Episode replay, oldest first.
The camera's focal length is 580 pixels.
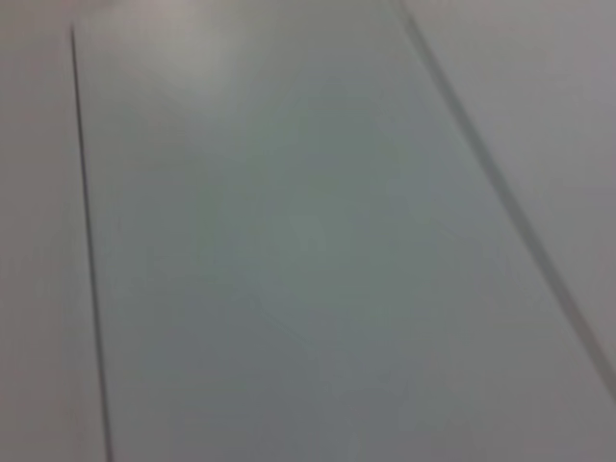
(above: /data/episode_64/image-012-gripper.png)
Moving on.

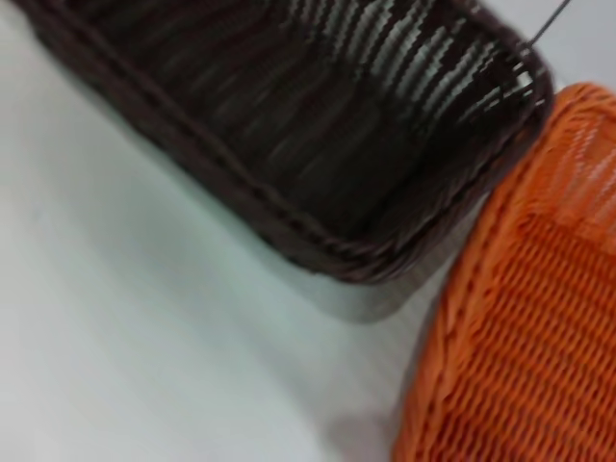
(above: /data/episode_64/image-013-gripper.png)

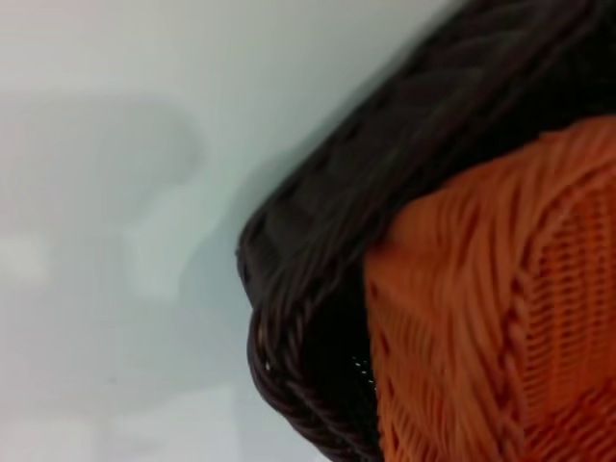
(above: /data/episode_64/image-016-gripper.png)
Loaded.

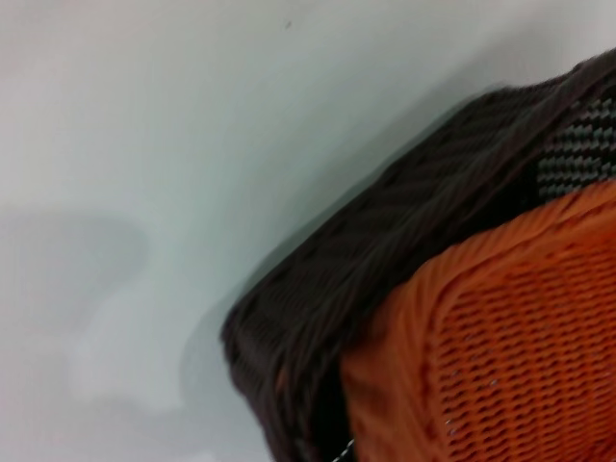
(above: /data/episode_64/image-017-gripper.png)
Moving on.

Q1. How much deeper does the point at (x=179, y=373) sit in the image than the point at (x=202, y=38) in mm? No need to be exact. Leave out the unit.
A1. 38

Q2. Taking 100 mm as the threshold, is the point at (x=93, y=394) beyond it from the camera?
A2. Yes.

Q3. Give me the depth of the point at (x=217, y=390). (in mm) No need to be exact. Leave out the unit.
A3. 305

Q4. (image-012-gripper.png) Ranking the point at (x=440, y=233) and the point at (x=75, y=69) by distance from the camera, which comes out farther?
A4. point at (x=75, y=69)

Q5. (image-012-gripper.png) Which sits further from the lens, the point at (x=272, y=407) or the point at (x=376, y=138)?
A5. point at (x=376, y=138)

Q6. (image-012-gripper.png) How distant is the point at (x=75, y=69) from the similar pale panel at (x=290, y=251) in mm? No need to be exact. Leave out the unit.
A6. 397

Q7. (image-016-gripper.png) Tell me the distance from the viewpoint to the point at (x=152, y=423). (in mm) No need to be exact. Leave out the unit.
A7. 305

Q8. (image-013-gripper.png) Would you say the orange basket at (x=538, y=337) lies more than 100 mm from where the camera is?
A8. Yes.

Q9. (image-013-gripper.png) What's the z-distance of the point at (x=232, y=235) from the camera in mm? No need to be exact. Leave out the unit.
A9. 331

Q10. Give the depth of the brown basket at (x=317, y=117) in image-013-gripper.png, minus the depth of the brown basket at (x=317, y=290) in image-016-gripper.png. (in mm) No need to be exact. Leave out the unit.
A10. 181

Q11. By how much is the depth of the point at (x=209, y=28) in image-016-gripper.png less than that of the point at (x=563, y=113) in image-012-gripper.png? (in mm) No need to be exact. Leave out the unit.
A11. 265

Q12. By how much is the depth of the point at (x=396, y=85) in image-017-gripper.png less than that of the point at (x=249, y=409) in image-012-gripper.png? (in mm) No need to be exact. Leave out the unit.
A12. 118

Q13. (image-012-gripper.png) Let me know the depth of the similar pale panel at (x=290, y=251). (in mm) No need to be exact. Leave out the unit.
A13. 498

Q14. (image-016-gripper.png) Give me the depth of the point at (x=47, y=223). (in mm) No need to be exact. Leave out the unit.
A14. 231

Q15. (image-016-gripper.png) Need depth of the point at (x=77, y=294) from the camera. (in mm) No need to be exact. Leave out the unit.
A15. 251

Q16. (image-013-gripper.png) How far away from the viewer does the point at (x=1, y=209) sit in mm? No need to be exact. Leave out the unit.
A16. 300

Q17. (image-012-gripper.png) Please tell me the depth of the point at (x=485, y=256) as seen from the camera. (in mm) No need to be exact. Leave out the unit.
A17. 448

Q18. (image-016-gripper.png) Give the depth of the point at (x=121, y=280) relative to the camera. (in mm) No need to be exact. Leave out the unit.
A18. 260

